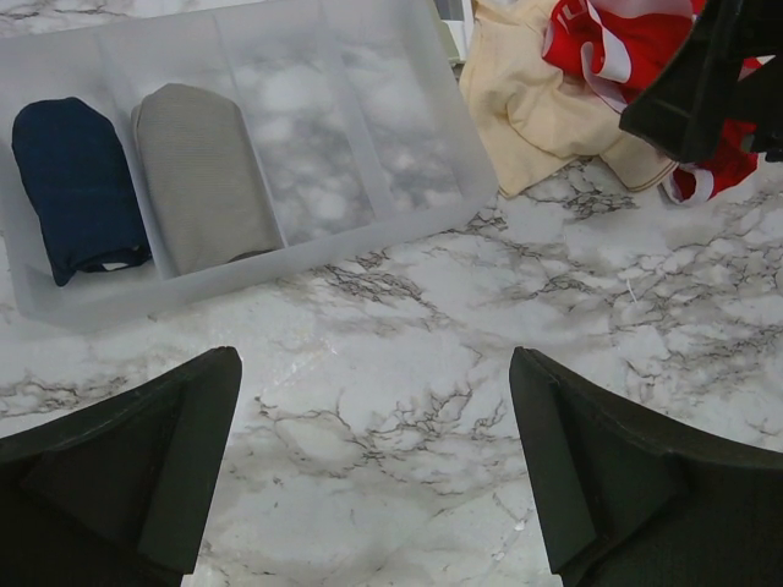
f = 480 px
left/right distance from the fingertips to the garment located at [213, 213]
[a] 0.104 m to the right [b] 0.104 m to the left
[b] 0.104 m to the left

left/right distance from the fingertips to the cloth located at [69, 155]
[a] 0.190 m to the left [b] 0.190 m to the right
[a] 0.190 m to the left

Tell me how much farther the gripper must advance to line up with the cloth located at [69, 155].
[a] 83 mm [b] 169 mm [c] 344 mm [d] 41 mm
[b] 169 mm

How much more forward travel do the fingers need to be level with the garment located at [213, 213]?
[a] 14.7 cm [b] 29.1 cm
[a] 14.7 cm

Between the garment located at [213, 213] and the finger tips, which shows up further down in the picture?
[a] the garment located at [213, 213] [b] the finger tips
[b] the finger tips

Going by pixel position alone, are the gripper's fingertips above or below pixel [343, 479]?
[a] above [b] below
[a] above

